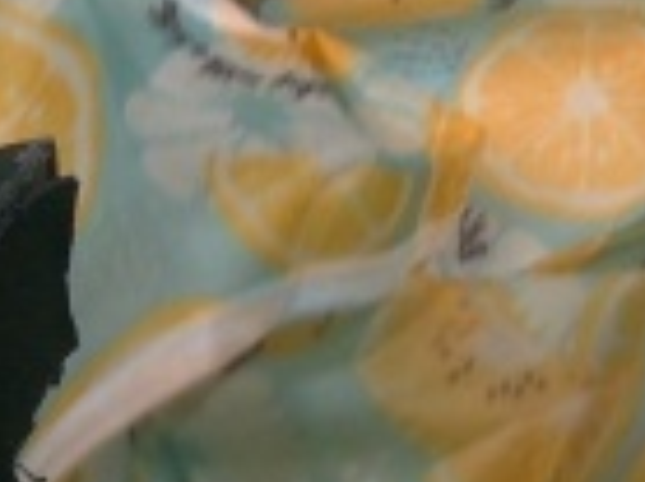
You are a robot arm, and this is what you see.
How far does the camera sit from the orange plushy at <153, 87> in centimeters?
can't see any orange plushy
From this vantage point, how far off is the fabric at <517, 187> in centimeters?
20.3
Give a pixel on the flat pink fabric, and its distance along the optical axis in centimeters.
not in the image
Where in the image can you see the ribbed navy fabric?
ribbed navy fabric not visible
